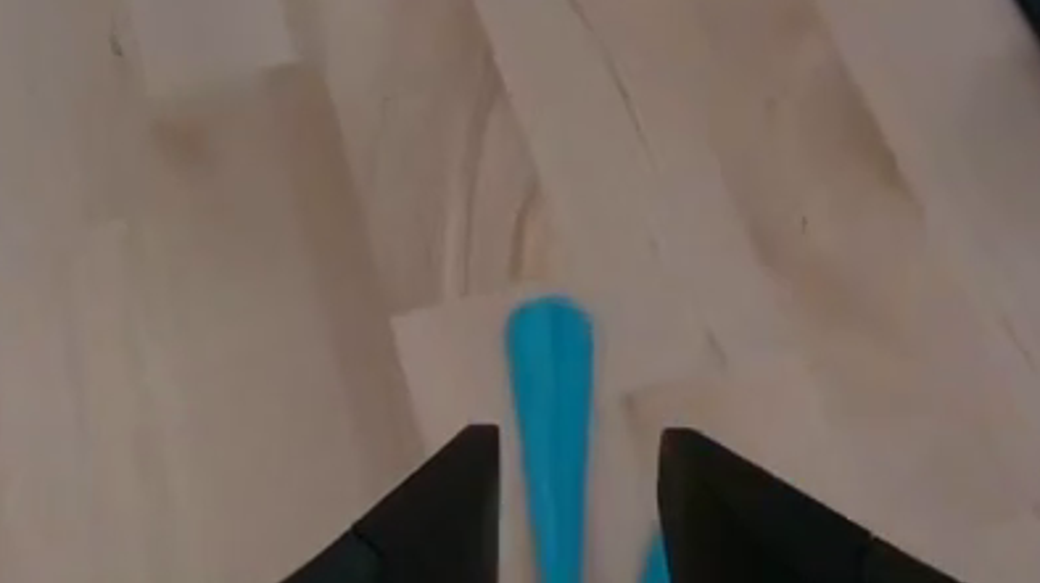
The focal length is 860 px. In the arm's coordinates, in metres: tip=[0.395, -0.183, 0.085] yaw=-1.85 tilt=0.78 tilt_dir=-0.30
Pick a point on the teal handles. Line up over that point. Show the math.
Teal handles: at (560, 478)
Going straight down, the gripper lands at: (560, 569)
Gap right in the image ≈ 0.000 m
Gap up in the image ≈ 0.019 m
Image right, in the arm's axes = (cos(yaw), sin(yaw)) = (cos(-1.85), sin(-1.85)) = (-0.276, -0.961)
Image up, in the arm's axes = (-sin(yaw), cos(yaw)) = (0.961, -0.276)
Move = gap right * image right + gap up * image up = 0.000 * (-0.276, -0.961) + 0.019 * (0.961, -0.276) = (0.018, -0.005) m
Target = tip + move = (0.395, -0.183) + (0.018, -0.005) = (0.413, -0.188) m
Length of the move = sqrt(0.018^2 + (-0.005)^2) = 0.019 m
Lined up before the move (within 0.02 m)? 0.019 < 0.02, so yes
